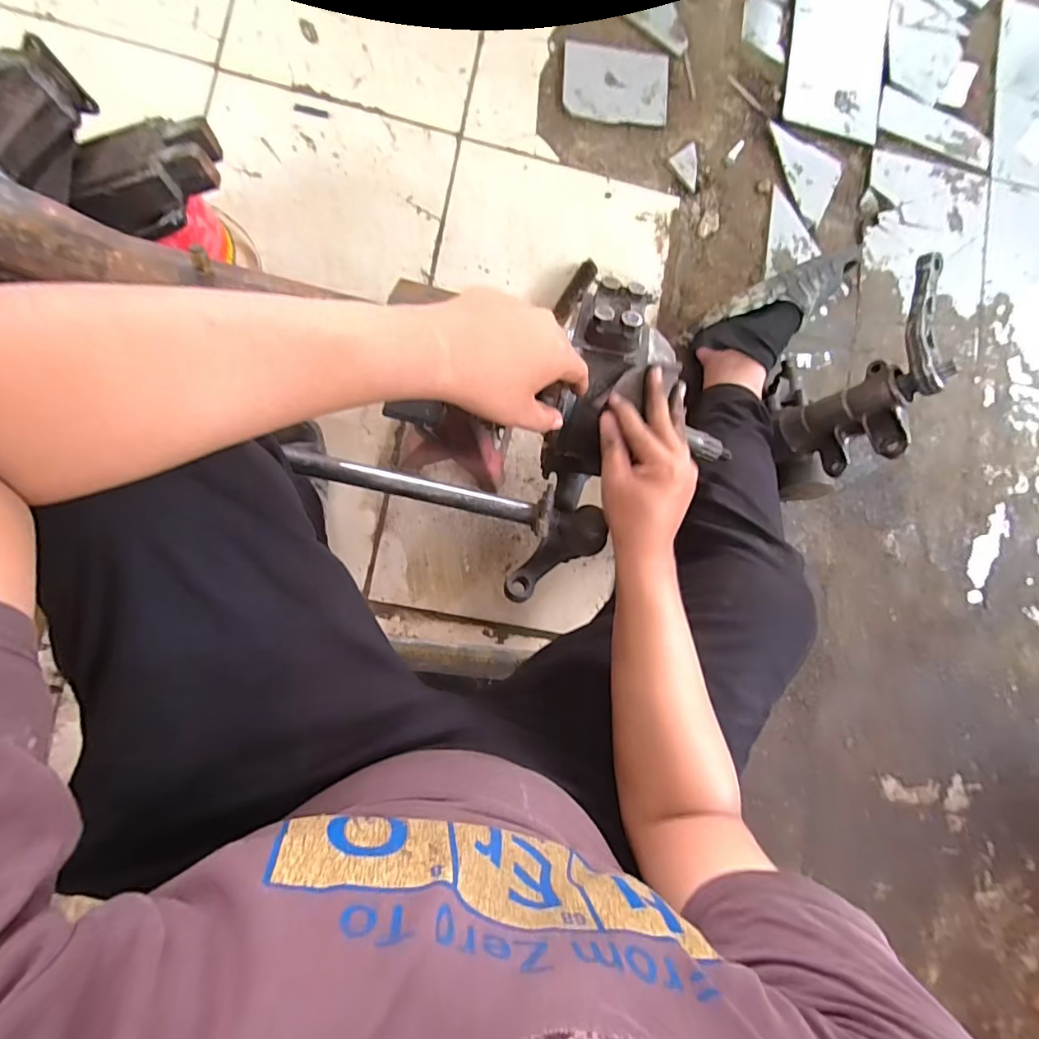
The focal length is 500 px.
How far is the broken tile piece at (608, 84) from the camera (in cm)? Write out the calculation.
Edge pixels: (562, 84), (668, 84)
Actual size ≈ 18.3 cm
Size in pixels = 668 - 562 = 106 px
Depth = focal length × actual size / size in pixels = 500 × 18.3 / 106 = 86.3 cm
